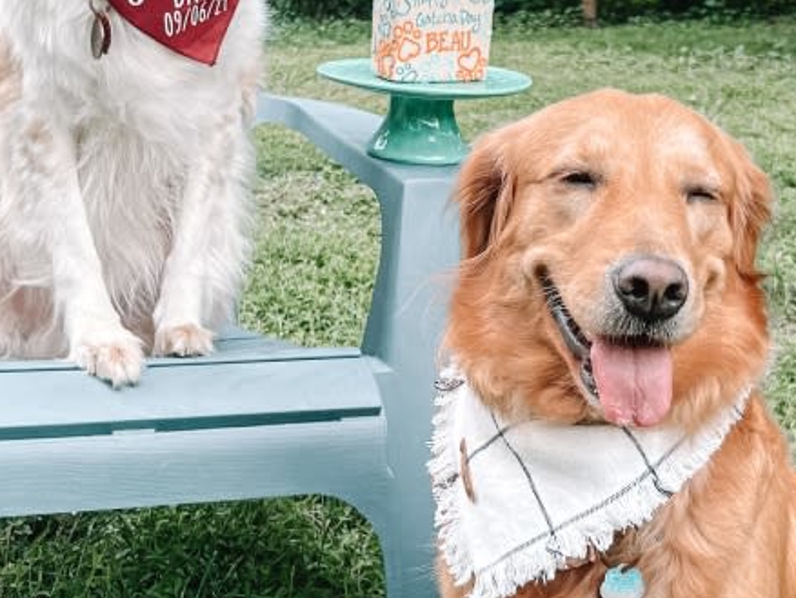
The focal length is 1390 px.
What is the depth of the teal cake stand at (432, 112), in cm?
213.3
